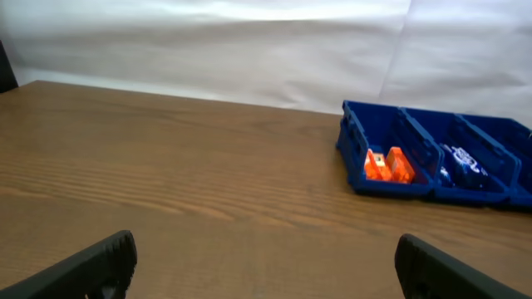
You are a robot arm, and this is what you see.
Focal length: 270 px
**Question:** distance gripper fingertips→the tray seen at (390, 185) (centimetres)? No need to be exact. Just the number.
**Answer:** 31

